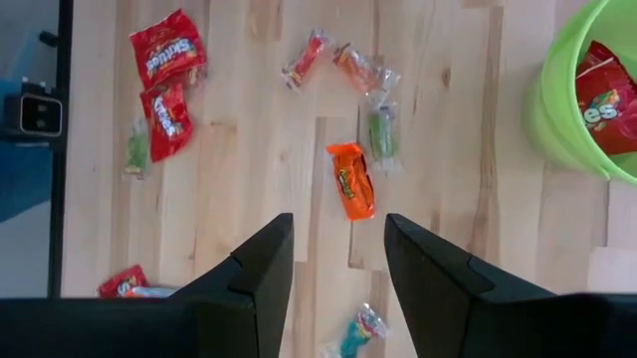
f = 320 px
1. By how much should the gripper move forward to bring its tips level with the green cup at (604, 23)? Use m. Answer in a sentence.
To be level with the green cup at (604, 23), the gripper must still advance 0.172 meters.
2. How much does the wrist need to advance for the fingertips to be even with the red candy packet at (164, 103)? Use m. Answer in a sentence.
The forward distance from the fingertips along the tool axis to the red candy packet at (164, 103) is 0.268 meters.
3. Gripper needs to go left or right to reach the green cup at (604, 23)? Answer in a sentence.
The green cup at (604, 23) lies to the gripper's right.
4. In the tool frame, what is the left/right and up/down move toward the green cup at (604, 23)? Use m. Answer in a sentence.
Aligning the claw with the green cup at (604, 23) in the gripper frame takes 0.207 meters to the right and 0.079 meters up.
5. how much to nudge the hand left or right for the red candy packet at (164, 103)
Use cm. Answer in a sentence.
The lateral move that lines the hand up with the red candy packet at (164, 103) is 18.0 centimeters to the left.
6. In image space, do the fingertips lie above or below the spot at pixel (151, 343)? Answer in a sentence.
The fingertips appear above the spot at pixel (151, 343) in the image.
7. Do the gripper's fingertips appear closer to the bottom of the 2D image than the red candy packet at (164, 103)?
Yes.
